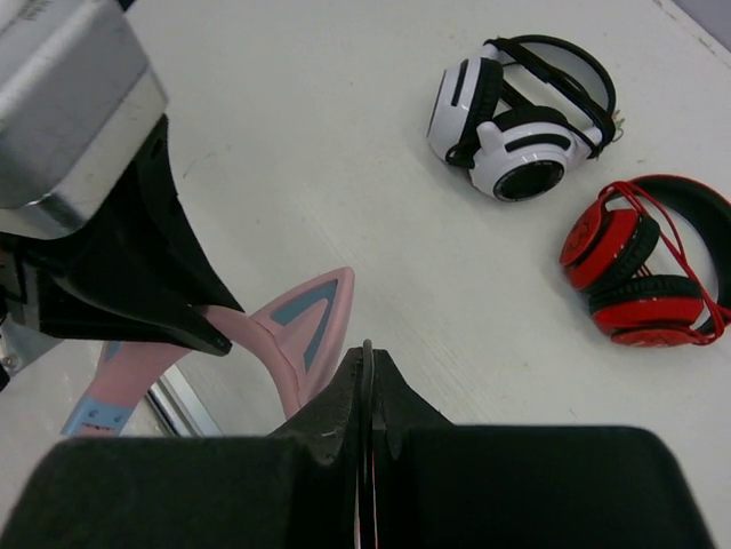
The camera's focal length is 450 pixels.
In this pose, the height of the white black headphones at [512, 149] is 0.098 m.
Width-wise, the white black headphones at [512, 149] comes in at 0.130 m.
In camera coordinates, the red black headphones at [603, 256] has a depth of 0.377 m.
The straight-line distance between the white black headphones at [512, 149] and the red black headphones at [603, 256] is 0.120 m.
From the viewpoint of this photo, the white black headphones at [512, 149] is 0.386 m away.
